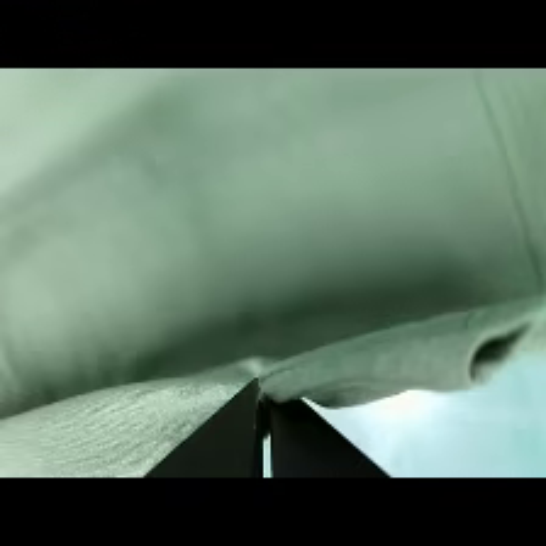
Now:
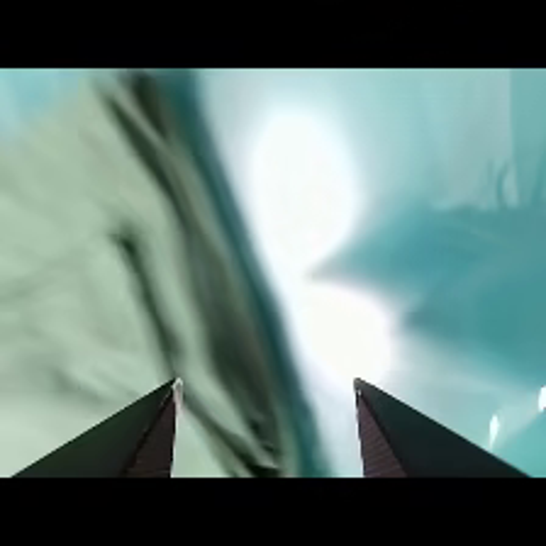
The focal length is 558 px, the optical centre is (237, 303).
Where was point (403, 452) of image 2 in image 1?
on the gripper
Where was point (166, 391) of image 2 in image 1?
on the gripper
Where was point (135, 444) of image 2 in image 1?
on the gripper
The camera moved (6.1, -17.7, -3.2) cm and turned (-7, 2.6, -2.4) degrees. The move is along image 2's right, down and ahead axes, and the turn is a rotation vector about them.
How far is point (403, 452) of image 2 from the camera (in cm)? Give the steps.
In image 1: it moves with the camera, so can't triangulate
Depth ≈ 12.3 cm
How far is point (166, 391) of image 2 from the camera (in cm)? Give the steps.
In image 1: it moves with the camera, so can't triangulate
Depth ≈ 15.6 cm
